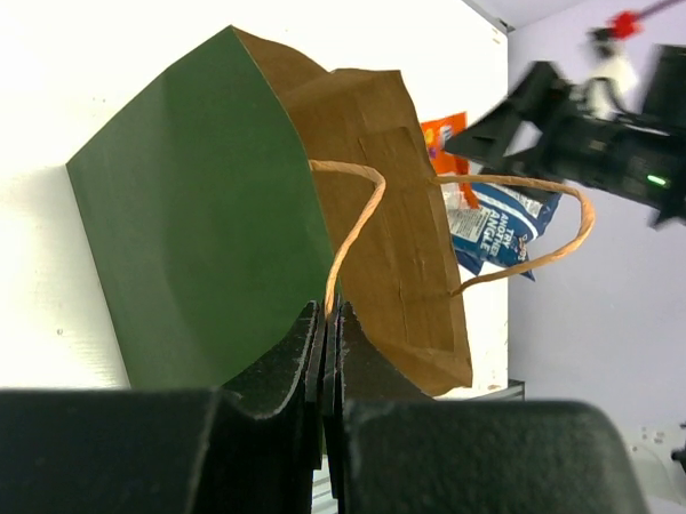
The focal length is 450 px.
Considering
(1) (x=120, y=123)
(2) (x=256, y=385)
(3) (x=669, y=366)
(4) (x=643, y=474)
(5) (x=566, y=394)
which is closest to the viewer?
(2) (x=256, y=385)

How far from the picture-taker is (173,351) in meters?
0.30

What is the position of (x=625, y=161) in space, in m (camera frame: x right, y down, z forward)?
(0.227, -0.077, 0.345)

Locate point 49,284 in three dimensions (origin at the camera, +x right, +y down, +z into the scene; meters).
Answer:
(-0.235, 0.022, 0.360)

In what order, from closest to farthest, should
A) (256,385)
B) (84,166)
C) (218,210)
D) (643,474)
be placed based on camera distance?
(256,385) < (218,210) < (84,166) < (643,474)

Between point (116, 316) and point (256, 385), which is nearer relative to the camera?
point (256, 385)

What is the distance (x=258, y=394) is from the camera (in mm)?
77

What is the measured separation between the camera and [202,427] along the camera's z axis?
32 mm

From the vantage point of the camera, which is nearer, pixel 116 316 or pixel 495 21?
pixel 116 316

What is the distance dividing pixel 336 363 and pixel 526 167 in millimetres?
371

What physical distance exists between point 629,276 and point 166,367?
75.8 cm

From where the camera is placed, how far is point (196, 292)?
0.827 feet

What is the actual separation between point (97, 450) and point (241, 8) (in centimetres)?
54.6

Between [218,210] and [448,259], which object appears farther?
[448,259]

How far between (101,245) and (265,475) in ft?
1.17

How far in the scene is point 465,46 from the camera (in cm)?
79.2

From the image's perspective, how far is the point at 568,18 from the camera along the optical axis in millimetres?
862

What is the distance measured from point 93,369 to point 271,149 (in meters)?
0.30

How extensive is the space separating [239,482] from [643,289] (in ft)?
2.85

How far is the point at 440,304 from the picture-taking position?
0.969ft

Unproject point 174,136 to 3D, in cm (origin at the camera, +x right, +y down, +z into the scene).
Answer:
(-8.5, -6.2, 22.6)

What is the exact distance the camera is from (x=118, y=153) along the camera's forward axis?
11.11 inches

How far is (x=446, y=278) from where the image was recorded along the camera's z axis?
0.29m
